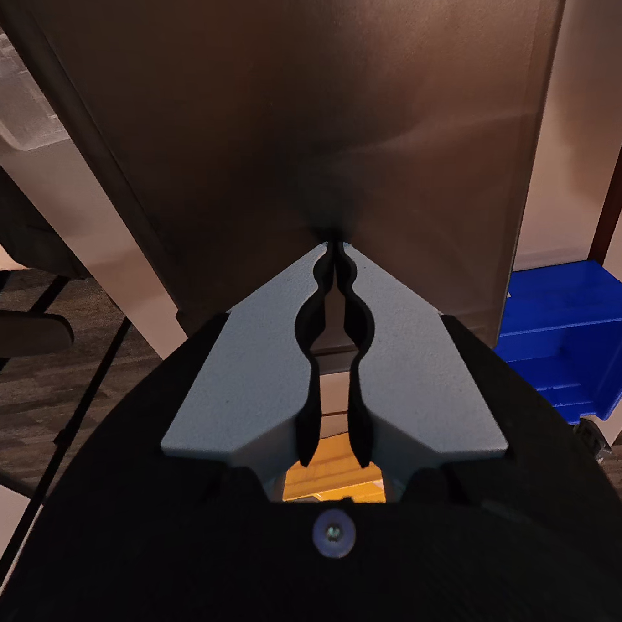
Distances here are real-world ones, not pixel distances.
1. Q: distance between the point at (x=472, y=71) and the point at (x=410, y=88)?
1.9 centimeters
2. What's the distance from my viewpoint to the point at (x=349, y=297)?
a: 4.6 centimeters b: 10.2 centimeters
b
3. Quick one: the point at (x=321, y=72) or the point at (x=618, y=160), which is farther out from the camera?
a: the point at (x=321, y=72) b: the point at (x=618, y=160)
b
4. Which is the closer of the two, the point at (x=366, y=226) or the point at (x=410, y=88)?
a: the point at (x=410, y=88) b: the point at (x=366, y=226)
a
5. For my depth test, please say which of the point at (x=12, y=256) and the point at (x=472, y=71) is the farther object.
a: the point at (x=472, y=71) b: the point at (x=12, y=256)
b
